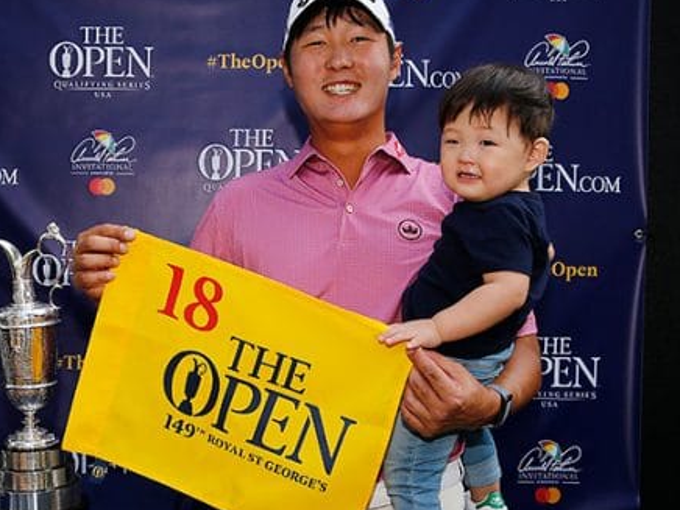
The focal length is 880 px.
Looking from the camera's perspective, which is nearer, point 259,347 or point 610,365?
point 259,347

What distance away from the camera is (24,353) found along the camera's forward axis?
1.68 meters

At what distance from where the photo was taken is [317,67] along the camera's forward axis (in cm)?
177

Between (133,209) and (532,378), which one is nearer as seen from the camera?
(532,378)

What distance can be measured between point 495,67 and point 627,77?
4.99 feet

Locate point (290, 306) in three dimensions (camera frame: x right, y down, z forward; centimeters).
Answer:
(-9, 9, 160)

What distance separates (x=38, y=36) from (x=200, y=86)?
56 centimetres

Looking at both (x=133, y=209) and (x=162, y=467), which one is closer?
(x=162, y=467)

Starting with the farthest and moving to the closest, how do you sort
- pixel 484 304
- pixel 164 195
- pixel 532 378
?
pixel 164 195
pixel 532 378
pixel 484 304

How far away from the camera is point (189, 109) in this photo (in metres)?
2.89

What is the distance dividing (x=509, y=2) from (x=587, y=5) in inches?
9.8

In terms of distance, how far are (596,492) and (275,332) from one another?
177 cm

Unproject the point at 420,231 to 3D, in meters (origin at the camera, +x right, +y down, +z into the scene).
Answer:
(0.16, -0.05, 1.76)

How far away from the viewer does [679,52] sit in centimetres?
304

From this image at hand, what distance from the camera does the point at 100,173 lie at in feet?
9.45

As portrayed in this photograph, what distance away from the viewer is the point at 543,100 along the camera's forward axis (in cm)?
156

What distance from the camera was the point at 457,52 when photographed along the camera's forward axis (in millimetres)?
2908

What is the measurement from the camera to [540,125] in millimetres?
1558

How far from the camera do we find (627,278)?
116 inches

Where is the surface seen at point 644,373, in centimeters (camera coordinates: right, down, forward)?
(103, 41, 307)

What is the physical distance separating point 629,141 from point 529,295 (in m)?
1.49

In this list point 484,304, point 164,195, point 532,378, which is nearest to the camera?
point 484,304

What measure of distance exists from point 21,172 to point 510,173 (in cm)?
188
